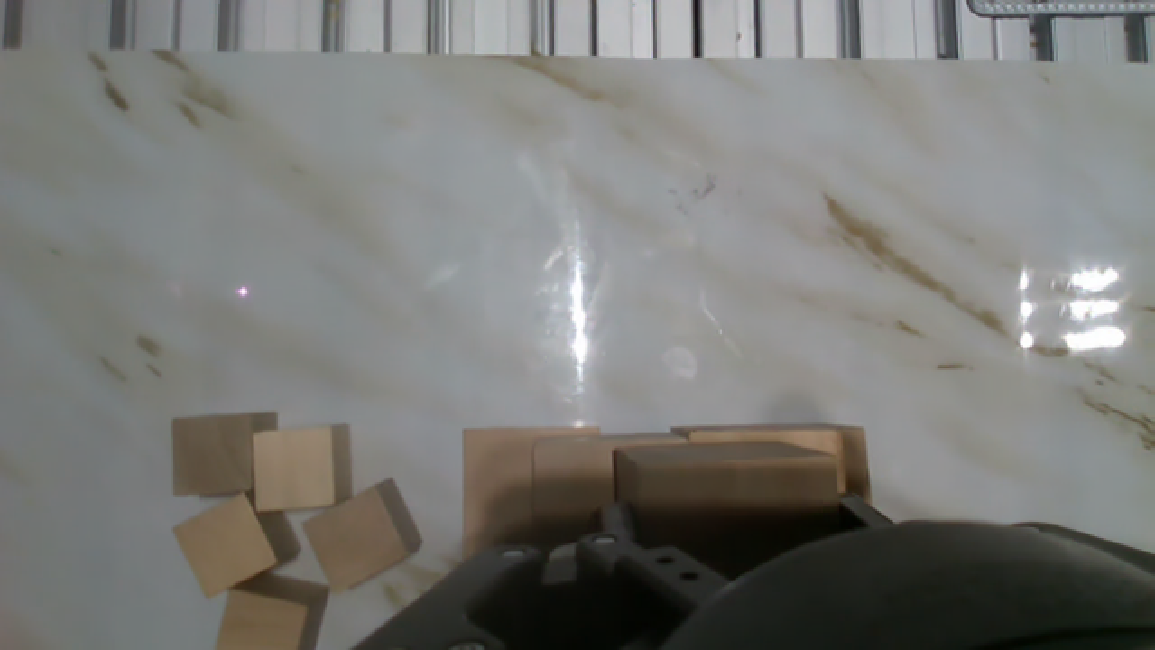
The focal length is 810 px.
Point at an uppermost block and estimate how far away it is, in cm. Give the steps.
Pixel: (210, 436)
Opposite edges: (224, 415), (226, 491)
Span in the image = √((226 − 224)² + (491 − 415)²) = 76 px
Physical span ≈ 2.8 cm
Distance = focal length × physical span / span in the image = 810 × 2.8 / 76 = 29.8 cm
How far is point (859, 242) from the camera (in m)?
0.358
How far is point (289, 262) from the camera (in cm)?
34.4
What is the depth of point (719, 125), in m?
0.360
